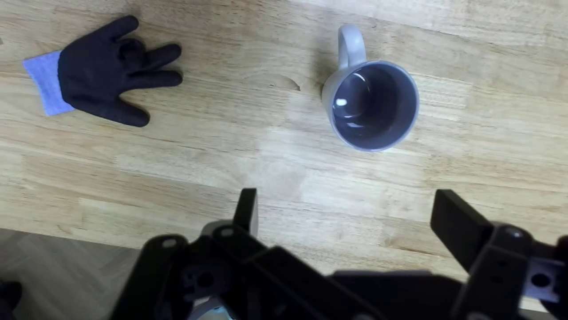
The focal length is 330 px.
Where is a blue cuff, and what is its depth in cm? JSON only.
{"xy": [49, 83], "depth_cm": 41.2}
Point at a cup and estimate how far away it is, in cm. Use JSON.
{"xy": [375, 107], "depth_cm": 40.4}
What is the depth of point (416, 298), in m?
0.09
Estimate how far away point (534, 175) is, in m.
0.46
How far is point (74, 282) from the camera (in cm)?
134.2
